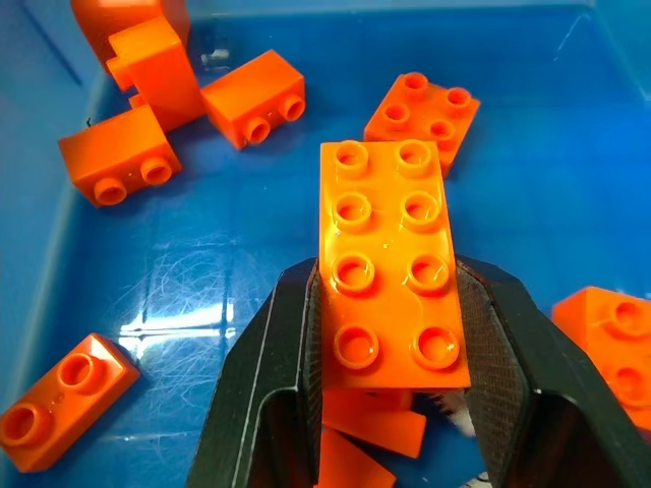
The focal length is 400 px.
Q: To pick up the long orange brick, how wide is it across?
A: 0.032 meters
